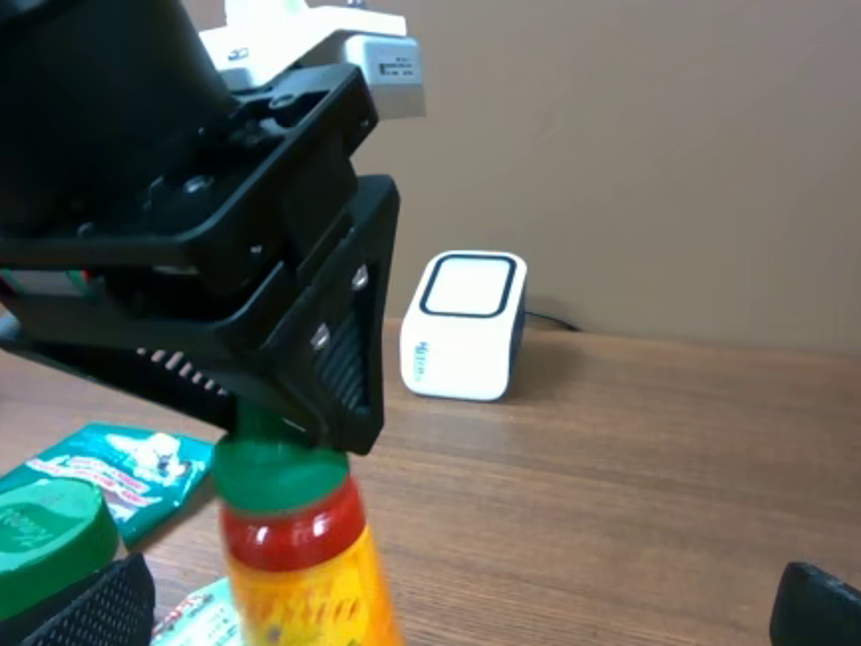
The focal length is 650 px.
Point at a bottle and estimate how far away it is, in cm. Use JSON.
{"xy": [303, 565], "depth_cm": 18.8}
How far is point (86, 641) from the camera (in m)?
0.079
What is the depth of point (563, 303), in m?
0.641
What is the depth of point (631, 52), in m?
0.526
